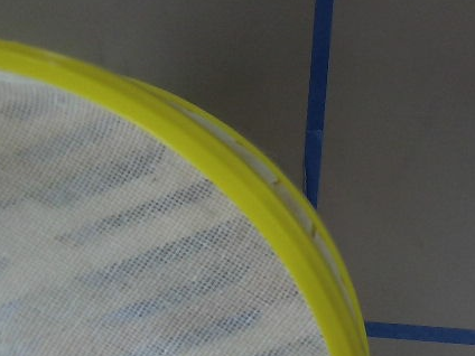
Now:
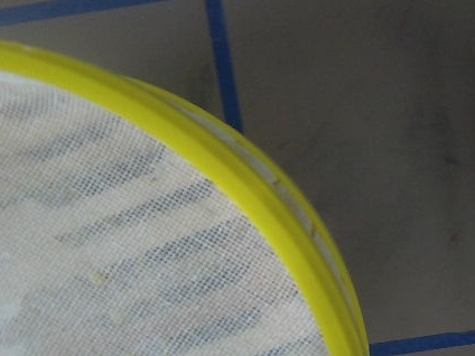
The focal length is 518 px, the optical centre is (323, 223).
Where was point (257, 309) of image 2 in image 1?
moved
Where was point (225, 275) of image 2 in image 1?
moved
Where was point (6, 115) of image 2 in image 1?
moved
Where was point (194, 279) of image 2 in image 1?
moved
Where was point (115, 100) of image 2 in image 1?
moved
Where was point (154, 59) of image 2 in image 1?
out of view
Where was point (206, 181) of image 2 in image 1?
moved
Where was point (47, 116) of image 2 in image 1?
moved
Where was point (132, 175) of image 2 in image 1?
moved
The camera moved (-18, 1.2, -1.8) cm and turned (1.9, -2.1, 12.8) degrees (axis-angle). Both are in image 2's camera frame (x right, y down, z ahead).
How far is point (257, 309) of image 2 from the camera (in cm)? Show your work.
Match in image 1: it moved, so can't triangulate
Depth ≈ 15.5 cm
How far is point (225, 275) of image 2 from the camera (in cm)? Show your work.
Match in image 1: it moved, so can't triangulate
Depth ≈ 15.6 cm
